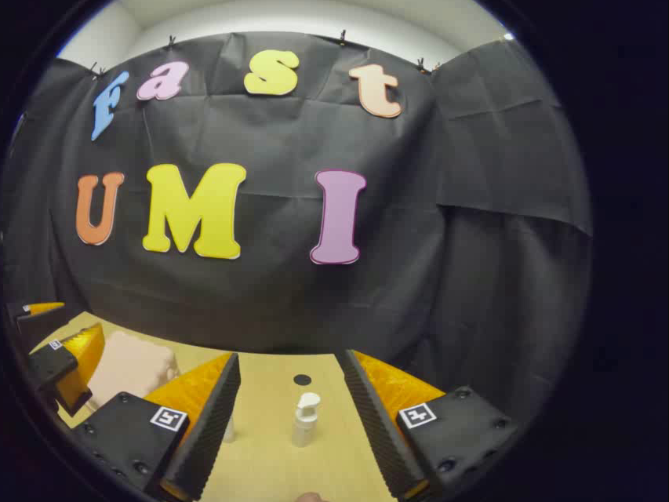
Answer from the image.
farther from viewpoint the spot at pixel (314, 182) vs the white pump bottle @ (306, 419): The spot at pixel (314, 182)
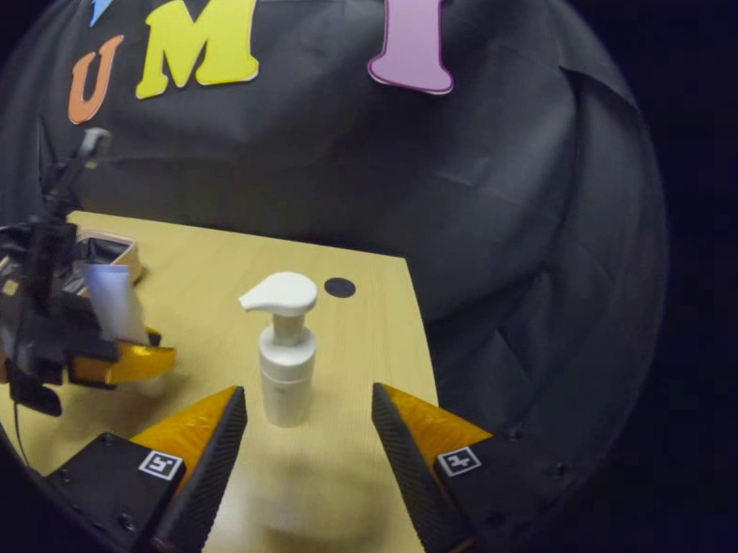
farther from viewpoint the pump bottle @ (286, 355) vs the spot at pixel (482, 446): The pump bottle @ (286, 355)
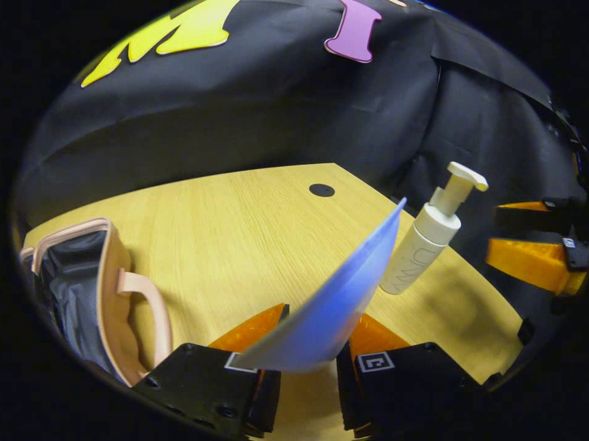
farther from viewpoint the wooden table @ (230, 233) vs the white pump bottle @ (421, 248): The wooden table
